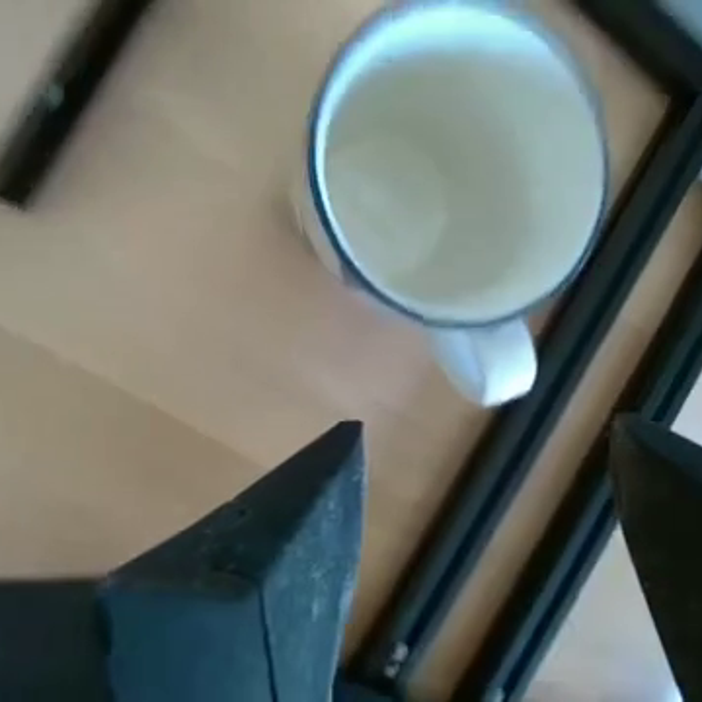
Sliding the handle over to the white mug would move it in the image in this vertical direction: up.
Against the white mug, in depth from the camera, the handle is closer.
